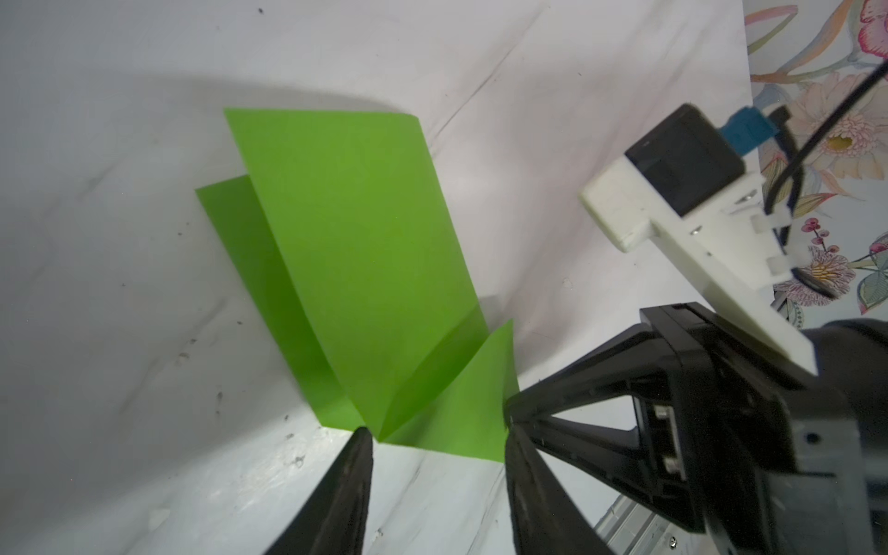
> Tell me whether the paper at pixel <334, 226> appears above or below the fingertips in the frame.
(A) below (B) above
B
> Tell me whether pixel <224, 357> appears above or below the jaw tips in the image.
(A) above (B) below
A
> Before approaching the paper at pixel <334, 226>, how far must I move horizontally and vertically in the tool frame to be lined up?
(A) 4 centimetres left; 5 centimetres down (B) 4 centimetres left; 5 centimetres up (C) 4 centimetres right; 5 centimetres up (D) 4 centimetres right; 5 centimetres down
B
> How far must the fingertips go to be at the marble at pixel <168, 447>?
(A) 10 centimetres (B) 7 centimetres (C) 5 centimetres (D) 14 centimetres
A
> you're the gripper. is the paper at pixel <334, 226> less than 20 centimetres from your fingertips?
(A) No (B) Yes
B
